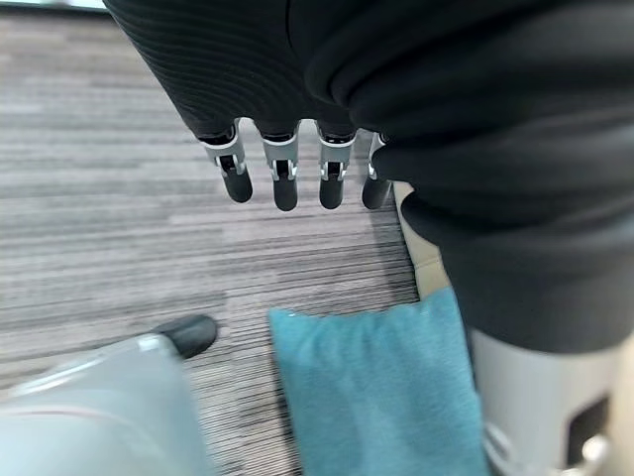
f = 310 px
For this image, is the point at 235,164 less than 6.5 centimetres away from the camera? (Y/N) Answer: N
what depth is the point at 271,17 at Answer: 6.4 centimetres
From the viewpoint of this shot, is the point at 486,428 under 3.2 centimetres away? (Y/N) Answer: N
Find the real distance, not the image one, between the point at 145,70 and the point at 530,414. Answer: 86.4 centimetres
distance camera the point at 530,414 Answer: 6.6 centimetres
Can you see whether the point at 520,381 or the point at 145,70 is farther from the camera? Answer: The point at 145,70
For this image, determine the depth of the point at 214,183. Answer: 62.9 centimetres
